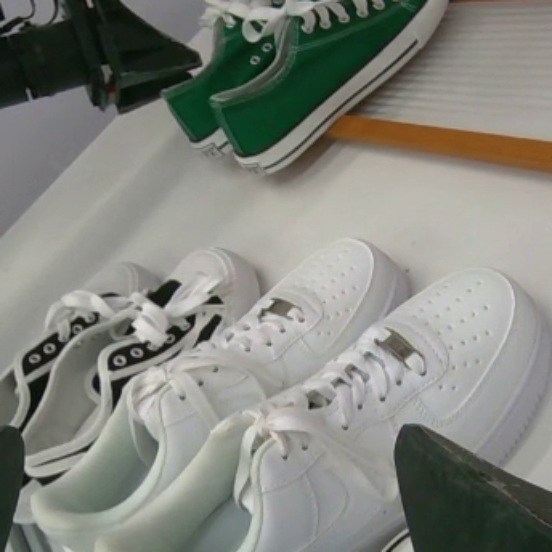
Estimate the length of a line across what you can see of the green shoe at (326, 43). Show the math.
True span ≈ 10.0 cm
Edges: (291, 2), (368, 92)
Apparent span = √((368 − 291)² + (92 − 2)²) = 118 px
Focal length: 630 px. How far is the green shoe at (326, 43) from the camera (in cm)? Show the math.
Distance from the camera = focal length × true span / apparent span = 630 × 10.0 / 118 = 53.4 cm
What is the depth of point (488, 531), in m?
0.10
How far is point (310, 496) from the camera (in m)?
0.30
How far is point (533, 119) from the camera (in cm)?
46.0
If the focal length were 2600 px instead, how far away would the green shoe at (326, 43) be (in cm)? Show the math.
Distance from the camera = focal length × true span / apparent span = 2600 × 10.0 / 118 = 220.3 cm
